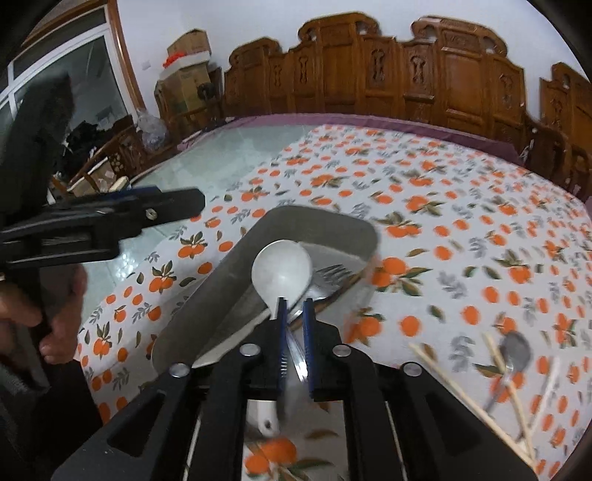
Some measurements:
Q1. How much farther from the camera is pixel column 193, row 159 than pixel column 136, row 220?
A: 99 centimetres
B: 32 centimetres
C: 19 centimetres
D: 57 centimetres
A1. D: 57 centimetres

